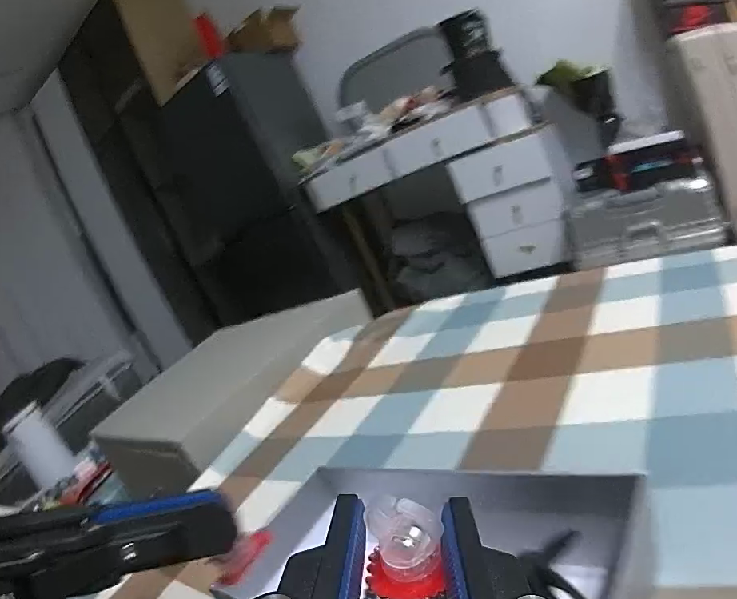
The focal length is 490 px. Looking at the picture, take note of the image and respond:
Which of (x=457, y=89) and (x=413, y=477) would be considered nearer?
(x=413, y=477)

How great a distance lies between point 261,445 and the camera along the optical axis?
0.49m

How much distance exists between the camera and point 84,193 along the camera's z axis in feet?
9.19

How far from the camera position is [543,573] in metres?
0.15

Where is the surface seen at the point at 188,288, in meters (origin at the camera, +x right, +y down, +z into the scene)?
(-1.045, -0.091, 2.739)

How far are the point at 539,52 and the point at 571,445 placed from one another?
1.93 metres

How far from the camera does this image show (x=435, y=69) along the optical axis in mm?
1916

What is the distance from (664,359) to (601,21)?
72.58 inches

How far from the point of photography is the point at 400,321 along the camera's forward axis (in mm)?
653

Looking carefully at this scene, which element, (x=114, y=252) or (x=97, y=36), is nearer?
(x=97, y=36)

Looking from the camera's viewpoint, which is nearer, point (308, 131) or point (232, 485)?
point (232, 485)

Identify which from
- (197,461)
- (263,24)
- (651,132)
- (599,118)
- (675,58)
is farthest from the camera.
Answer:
(263,24)

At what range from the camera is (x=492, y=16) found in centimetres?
176.8

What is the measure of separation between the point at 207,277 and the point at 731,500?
265.8cm

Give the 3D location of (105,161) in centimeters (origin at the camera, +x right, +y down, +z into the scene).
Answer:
(-159.3, -89.6, 262.2)

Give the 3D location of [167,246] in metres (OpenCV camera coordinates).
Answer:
(-1.150, -0.333, 2.665)

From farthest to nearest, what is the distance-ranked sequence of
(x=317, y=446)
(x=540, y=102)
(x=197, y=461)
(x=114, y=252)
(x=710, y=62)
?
(x=114, y=252), (x=540, y=102), (x=710, y=62), (x=197, y=461), (x=317, y=446)

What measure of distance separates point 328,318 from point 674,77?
1.75 metres

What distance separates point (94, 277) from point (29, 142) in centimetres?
114.9

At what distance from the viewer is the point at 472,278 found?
6.315 ft

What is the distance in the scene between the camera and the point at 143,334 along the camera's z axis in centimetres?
314.1

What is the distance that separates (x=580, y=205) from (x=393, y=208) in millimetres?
1137

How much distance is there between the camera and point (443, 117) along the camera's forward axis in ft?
5.28
